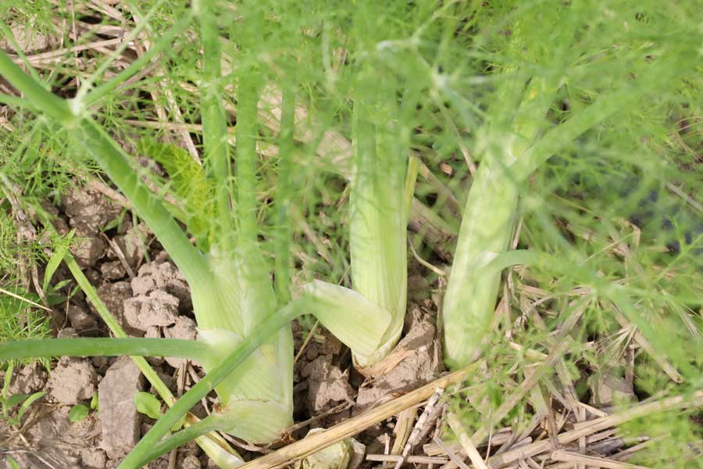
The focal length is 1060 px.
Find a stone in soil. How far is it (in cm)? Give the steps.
Pixel: (119, 407)
Edges: (115, 457), (123, 357)
Size in pixels = √((123 − 115)² + (457 − 357)²) = 100 px
Real size ≈ 7.7 cm
Depth = focal length × real size / size in pixels = 1060 × 7.7 / 100 = 81.6 cm
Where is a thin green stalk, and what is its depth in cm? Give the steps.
Pixel: (489, 218)
Edges: (451, 363), (536, 77)
Size in pixels = √((536 − 451)² + (363 − 77)²) = 298 px
Real size ≈ 21.3 cm
Depth = focal length × real size / size in pixels = 1060 × 21.3 / 298 = 75.8 cm
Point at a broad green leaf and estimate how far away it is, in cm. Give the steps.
Pixel: (184, 185)
Edges: (155, 140), (207, 241)
Size in pixels = √((207 − 155)² + (241 − 140)²) = 114 px
Real size ≈ 7.8 cm
Depth = focal length × real size / size in pixels = 1060 × 7.8 / 114 = 72.5 cm
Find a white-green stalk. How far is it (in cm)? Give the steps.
Pixel: (372, 238)
Edges: (362, 370), (372, 84)
Size in pixels = √((372 − 362)² + (370 − 84)²) = 286 px
Real size ≈ 20.6 cm
Depth = focal length × real size / size in pixels = 1060 × 20.6 / 286 = 76.3 cm
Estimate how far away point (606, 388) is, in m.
0.80
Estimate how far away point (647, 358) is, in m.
0.82
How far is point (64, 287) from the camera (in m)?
0.88
